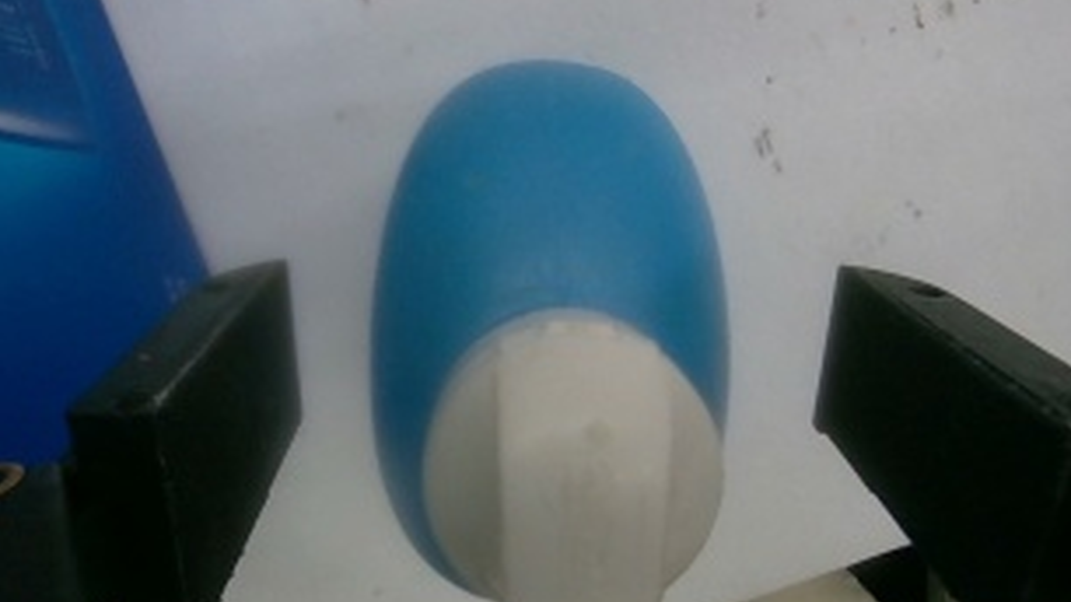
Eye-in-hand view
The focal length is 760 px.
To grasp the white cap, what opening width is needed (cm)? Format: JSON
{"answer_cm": 3.2}
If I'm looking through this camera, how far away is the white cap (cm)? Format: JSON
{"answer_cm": 7.4}
